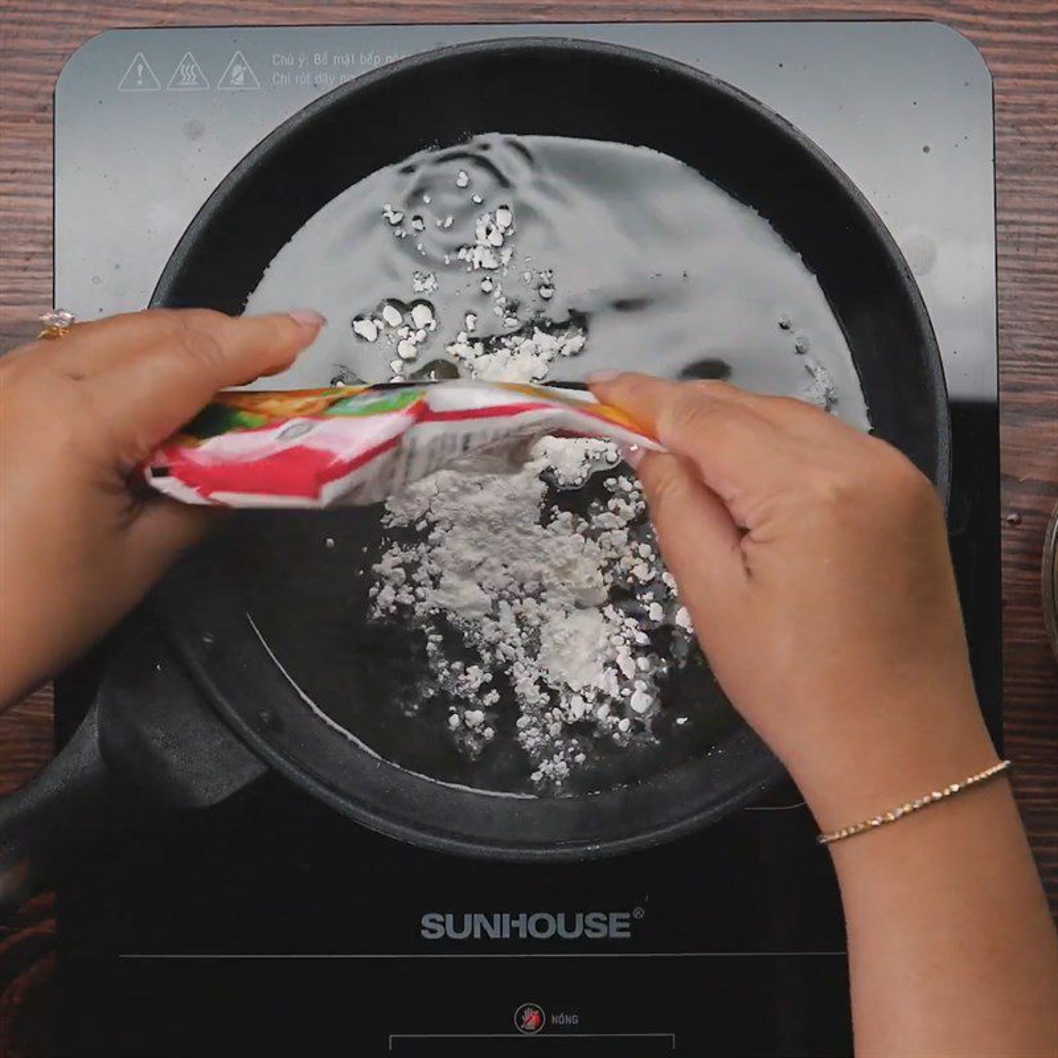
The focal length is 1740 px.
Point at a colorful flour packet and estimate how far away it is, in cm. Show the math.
Pixel: (369, 439)
Edges: (143, 467), (631, 419)
Size in the image = √((631 − 143)² + (467 − 419)²) = 490 px
Actual size ≈ 14.8 cm
Distance from the camera = focal length × actual size / size in the image = 1740 × 14.8 / 490 = 52.6 cm
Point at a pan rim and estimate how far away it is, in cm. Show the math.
Pixel: (766, 763)
Edges: (468, 849), (634, 49)
Size in the image = √((634 − 468)² + (849 − 49)²) = 817 px
Actual size ≈ 26.6 cm
Distance from the camera = focal length × actual size / size in the image = 1740 × 26.6 / 817 = 56.7 cm
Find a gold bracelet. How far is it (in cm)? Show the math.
Pixel: (914, 804)
Edges: (820, 844), (1009, 766)
Size in the image = √((1009 − 820)² + (844 − 766)²) = 204 px
Actual size ≈ 5.9 cm
Distance from the camera = focal length × actual size / size in the image = 1740 × 5.9 / 204 = 50.3 cm
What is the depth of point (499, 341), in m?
0.62
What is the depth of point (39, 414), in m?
0.51
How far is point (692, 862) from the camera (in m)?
0.61
